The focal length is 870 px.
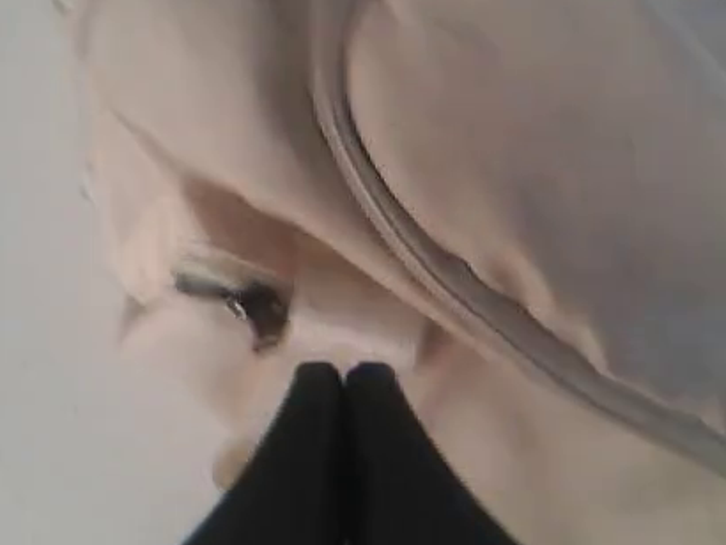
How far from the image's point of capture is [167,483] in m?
0.363

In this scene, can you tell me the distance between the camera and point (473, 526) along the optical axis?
0.264 feet

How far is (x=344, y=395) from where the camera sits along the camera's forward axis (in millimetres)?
107

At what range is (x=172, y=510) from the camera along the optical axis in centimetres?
36.2

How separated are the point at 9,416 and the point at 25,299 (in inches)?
1.85

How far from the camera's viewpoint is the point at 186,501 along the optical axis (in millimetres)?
363

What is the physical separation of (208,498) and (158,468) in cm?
2.4

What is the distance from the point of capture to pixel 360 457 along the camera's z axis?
0.095 meters

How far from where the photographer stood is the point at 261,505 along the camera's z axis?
83mm

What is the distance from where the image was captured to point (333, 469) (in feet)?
0.306

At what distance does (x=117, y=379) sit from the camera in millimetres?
364

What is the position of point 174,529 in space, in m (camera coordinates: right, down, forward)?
(-0.076, 0.103, 0.360)

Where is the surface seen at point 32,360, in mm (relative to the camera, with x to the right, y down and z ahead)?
(-136, 36, 360)

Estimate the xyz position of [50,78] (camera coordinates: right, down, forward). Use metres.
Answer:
(-0.136, -0.084, 0.371)

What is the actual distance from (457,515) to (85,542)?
30.9cm
